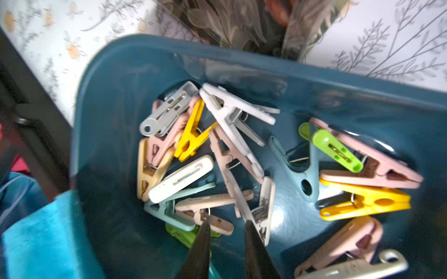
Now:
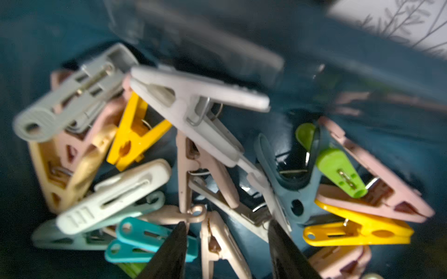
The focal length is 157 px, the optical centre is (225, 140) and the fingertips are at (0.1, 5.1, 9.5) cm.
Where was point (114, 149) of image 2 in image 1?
[179, 147]
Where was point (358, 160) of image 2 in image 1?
[344, 142]
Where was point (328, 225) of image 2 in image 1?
[340, 205]
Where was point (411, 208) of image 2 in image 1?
[401, 176]
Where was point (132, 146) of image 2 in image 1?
[190, 144]
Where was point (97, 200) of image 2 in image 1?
[171, 180]
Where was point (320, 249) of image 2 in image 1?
[339, 229]
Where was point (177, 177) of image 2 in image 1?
[217, 169]
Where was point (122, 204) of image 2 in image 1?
[185, 183]
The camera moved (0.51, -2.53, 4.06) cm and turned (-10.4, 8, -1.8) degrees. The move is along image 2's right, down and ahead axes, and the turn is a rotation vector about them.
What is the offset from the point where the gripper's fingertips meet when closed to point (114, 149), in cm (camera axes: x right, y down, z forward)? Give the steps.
Match in image 1: (179, 147)
Lens distortion: small
With the camera's turn undone = (179, 147) rotated by (10.4, -8, 1.8) degrees = (154, 116)
Shift in x = 154 - 114 = 40 px
Pixels from centre = 154 - 225 = -71 px
Depth = (focal length * move right - pixels from centre * move ahead) / shift = (157 * 0.51 - (-71) * 4.06) / 40 = (80.07 - (-288.26)) / 40 = 368.33 / 40 = 9.2 cm
Right of the camera = (x - centre x) * depth / focal length = (114 - 225) * 9.2 / 157 = -6.5 cm
Down from the camera = (y - centre y) * depth / focal length = (149 - 140) * 9.2 / 157 = 0.5 cm
From the fingertips = (right, down, depth) - fingertips = (-6.5, 0.5, 9.2) - (0.1, 5.1, 9.5) = (-6.6, -4.6, -0.3) cm
Between the fingers? no
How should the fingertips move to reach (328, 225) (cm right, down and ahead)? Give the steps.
Match in image 1: (340, 205)
Lens distortion: small
With the camera's turn undone = (340, 205) rotated by (10.4, -8, 1.8) degrees = (303, 173)
Shift in y = 173 - 225 = -52 px
Pixels from centre = 173 - 140 = 33 px
Depth = (focal length * move down - pixels from centre * move ahead) / shift = (157 * (-2.53) - 33 * 4.06) / (-52) = (-397.21 - 133.98) / (-52) = -531.19 / (-52) = 10.2 cm
Right of the camera ≈ 6.7 cm
Down from the camera ≈ 5.2 cm
From the fingertips = (right, down, depth) - fingertips = (6.7, 5.2, 10.2) - (0.1, 5.1, 9.5) = (6.6, 0.1, 0.7) cm
Between the fingers? no
